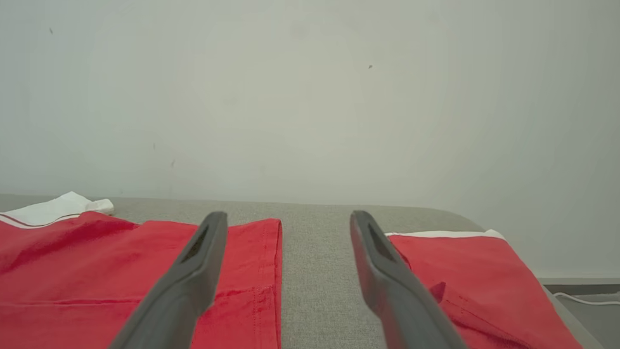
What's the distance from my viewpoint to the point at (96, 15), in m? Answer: 0.509 meters
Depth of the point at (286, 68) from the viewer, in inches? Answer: 22.0 inches
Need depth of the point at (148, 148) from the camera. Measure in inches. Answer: 23.5 inches
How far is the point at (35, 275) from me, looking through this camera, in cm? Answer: 27.3 centimeters
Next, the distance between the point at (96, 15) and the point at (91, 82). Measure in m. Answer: 0.113 meters
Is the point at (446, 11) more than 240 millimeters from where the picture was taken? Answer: Yep
